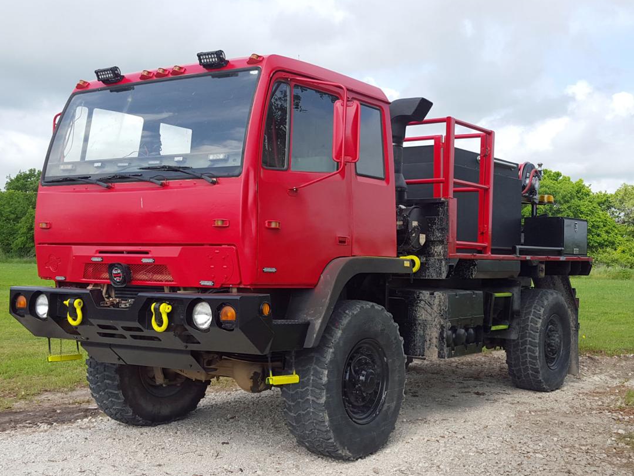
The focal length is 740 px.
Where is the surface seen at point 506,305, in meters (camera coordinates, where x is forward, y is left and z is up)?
(8.65, -2.20, -0.79)

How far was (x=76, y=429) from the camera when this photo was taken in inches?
267

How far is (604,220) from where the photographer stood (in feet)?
225

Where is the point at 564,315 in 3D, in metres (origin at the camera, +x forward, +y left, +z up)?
(9.44, -3.13, -0.98)

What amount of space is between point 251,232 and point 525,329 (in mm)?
4847

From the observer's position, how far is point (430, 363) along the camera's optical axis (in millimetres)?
10803

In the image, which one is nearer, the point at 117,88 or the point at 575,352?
the point at 117,88

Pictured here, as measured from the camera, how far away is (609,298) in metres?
23.9

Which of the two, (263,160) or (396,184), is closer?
(263,160)

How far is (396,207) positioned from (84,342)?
302 centimetres

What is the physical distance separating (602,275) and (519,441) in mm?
35809

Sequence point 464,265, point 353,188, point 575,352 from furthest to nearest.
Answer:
point 575,352 → point 464,265 → point 353,188

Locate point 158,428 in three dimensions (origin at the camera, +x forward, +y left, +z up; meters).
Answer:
(6.90, 1.47, -1.77)

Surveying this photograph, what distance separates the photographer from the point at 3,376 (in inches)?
372

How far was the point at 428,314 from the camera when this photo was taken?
702 centimetres

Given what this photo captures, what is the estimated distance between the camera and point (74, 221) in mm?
5768

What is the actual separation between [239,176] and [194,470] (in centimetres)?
227

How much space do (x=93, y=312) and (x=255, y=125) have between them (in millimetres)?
1838

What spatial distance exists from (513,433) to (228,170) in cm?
357

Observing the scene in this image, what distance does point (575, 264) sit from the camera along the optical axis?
32.5 feet

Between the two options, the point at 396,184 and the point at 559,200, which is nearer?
the point at 396,184

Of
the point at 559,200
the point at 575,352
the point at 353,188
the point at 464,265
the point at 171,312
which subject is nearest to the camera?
the point at 171,312

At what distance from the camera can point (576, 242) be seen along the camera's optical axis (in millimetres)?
9838
